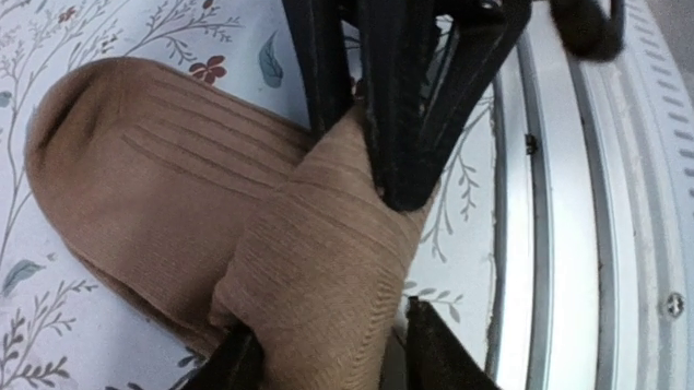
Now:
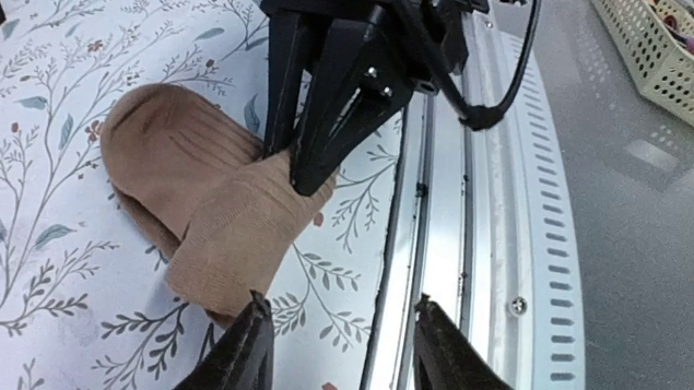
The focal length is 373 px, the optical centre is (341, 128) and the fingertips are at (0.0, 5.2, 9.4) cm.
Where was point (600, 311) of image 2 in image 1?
out of view
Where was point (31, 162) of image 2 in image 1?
out of view
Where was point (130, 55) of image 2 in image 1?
[107, 15]
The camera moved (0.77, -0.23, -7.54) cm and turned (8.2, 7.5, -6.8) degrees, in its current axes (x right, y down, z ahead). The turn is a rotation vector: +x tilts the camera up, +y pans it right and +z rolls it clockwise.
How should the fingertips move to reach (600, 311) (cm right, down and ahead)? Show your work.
Same point in image 1: out of view, so can't triangulate
Depth by eye ≈ 17.4 cm
Right of the camera ≈ 16.1 cm
Down from the camera ≈ 11.4 cm
Offset = (right, down, depth) − fingertips = (16.1, 11.4, 17.4) − (0.0, 5.2, 9.4) = (16.1, 6.2, 8.0) cm
Between the fingers? no
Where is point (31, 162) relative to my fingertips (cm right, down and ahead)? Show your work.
Same point in image 1: out of view, so can't triangulate
Depth by eye ≈ 17.1 cm
Right of the camera ≈ -18.8 cm
Down from the camera ≈ 2.0 cm
Offset = (right, down, depth) − fingertips = (-18.8, 2.0, 17.1) − (0.0, 5.2, 9.4) = (-18.8, -3.2, 7.7) cm
Between the fingers? no
